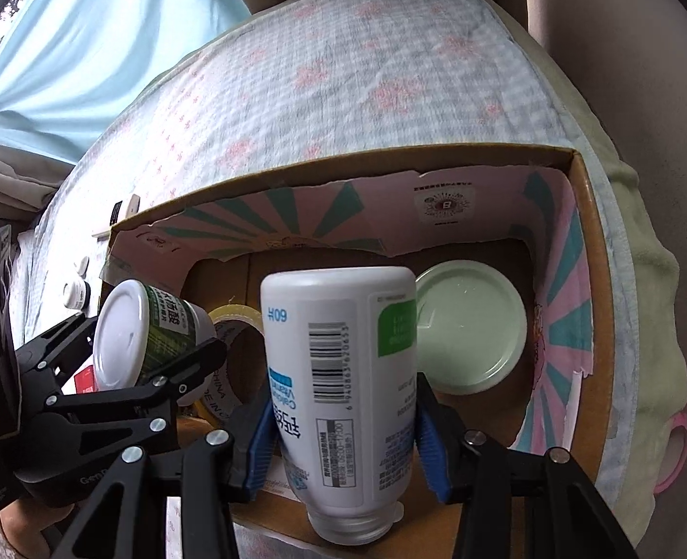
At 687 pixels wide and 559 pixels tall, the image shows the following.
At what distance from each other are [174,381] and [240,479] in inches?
2.99

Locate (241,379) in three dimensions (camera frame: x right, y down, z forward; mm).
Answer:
(-87, 84, 232)

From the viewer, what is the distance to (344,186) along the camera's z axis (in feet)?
0.425

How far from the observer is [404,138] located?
0.223 meters

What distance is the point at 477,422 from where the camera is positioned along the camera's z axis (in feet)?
0.522

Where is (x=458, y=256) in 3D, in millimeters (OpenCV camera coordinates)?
(74, -15, 183)

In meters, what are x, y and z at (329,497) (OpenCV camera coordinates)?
(-0.004, 0.071, 0.079)

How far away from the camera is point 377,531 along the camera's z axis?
3.31 inches

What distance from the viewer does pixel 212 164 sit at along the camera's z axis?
305 mm

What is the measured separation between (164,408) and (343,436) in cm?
8.2

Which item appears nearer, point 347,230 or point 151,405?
point 151,405

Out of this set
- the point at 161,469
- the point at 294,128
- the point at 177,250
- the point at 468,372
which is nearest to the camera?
the point at 161,469

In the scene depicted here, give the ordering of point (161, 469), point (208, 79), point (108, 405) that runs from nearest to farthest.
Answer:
point (161, 469), point (108, 405), point (208, 79)

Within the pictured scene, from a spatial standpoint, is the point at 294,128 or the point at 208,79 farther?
the point at 208,79

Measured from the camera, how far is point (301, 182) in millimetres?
133

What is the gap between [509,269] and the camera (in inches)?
6.65

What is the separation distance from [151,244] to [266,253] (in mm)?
109

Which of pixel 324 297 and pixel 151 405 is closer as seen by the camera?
pixel 324 297

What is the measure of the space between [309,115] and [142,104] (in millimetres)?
492

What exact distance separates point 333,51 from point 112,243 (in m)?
0.313

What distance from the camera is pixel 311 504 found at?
0.082m

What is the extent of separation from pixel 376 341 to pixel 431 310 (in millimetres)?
79

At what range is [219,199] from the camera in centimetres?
15.5
